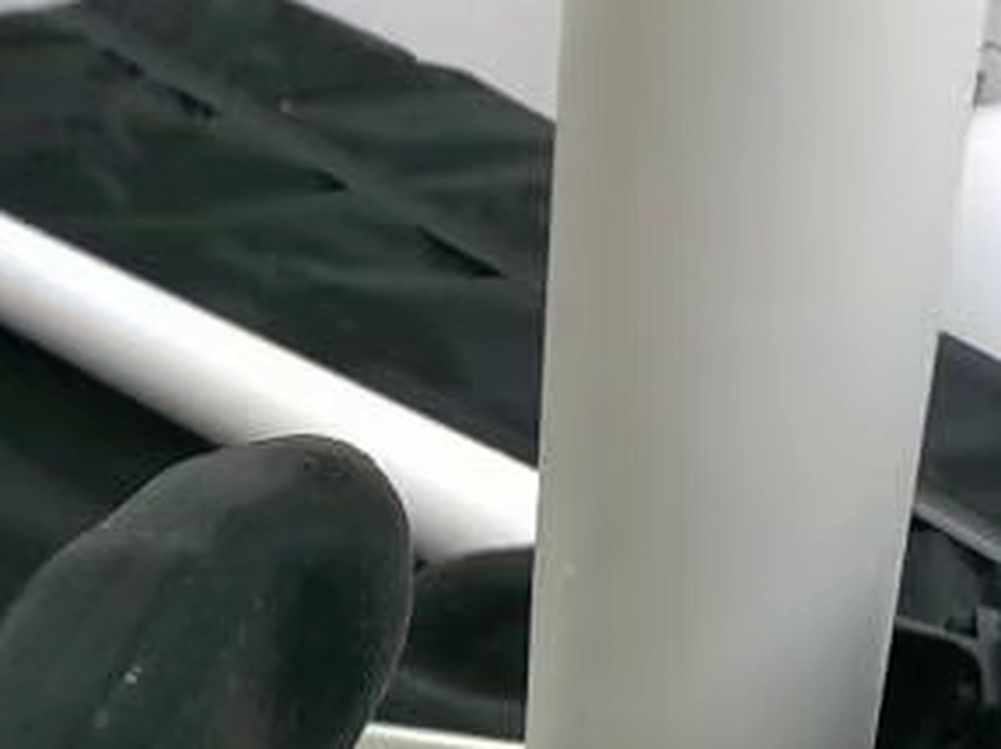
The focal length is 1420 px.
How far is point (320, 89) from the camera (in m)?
0.62
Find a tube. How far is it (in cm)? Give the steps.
Position in the image: (155, 348)
Opposite edges: (152, 406), (199, 309)
Span in pixels = √((199 − 152)² + (406 − 309)²) = 108 px
True span ≈ 3.1 cm
Depth = focal length × true span ÷ span in pixels = 1420 × 3.1 ÷ 108 = 40.8 cm
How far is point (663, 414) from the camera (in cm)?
11.8
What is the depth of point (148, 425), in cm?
41.4
